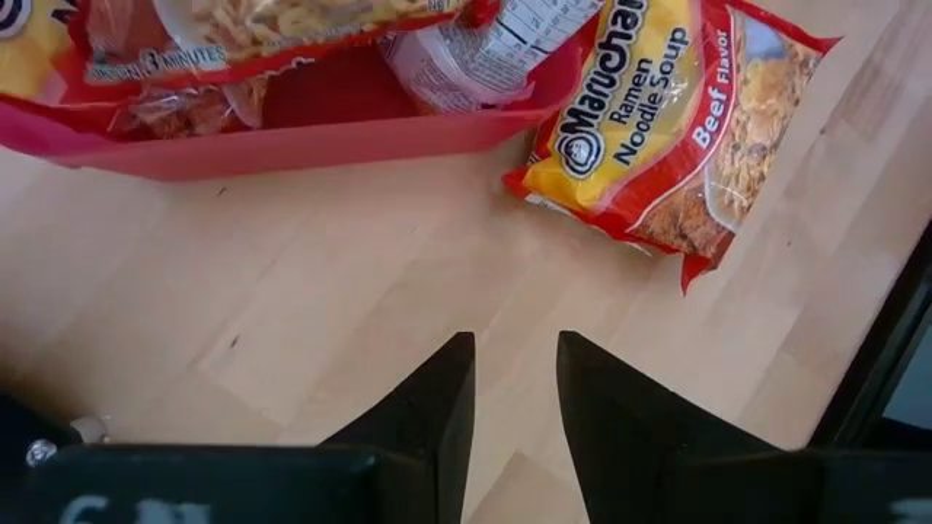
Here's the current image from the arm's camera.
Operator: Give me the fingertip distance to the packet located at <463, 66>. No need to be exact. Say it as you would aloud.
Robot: One hundred five millimetres.
